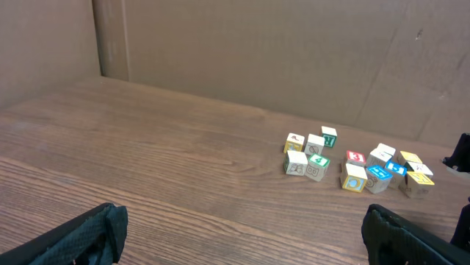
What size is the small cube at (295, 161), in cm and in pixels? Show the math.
Real size ≈ 3.9 cm
Edges: (294, 174), (297, 151)
Apparent size = √((297 − 294)² + (174 − 151)²) = 23 px
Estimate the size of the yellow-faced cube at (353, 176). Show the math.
Real size ≈ 4.1 cm
Edges: (350, 189), (356, 165)
Apparent size = √((356 − 350)² + (189 − 165)²) = 25 px
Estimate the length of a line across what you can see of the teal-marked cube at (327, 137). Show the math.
Real size ≈ 4.0 cm
Edges: (326, 146), (330, 127)
Apparent size = √((330 − 326)² + (146 − 127)²) = 19 px
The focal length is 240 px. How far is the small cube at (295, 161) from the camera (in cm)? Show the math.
Distance = focal length × real size / apparent size = 240 × 3.9 / 23 = 40.7 cm
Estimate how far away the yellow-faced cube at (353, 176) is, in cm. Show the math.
Distance = focal length × real size / apparent size = 240 × 4.1 / 25 = 39.4 cm
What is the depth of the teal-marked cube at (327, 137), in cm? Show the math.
Distance = focal length × real size / apparent size = 240 × 4.0 / 19 = 50.5 cm
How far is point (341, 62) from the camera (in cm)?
54.8
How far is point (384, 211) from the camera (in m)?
0.082
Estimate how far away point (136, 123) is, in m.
0.486
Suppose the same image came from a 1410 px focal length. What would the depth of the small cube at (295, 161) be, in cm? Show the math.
Distance = focal length × real size / apparent size = 1410 × 3.9 / 23 = 239.1 cm
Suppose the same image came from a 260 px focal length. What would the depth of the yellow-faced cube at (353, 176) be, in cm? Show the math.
Distance = focal length × real size / apparent size = 260 × 4.1 / 25 = 42.6 cm
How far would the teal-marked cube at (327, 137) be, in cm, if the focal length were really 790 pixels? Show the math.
Distance = focal length × real size / apparent size = 790 × 4.0 / 19 = 166.3 cm
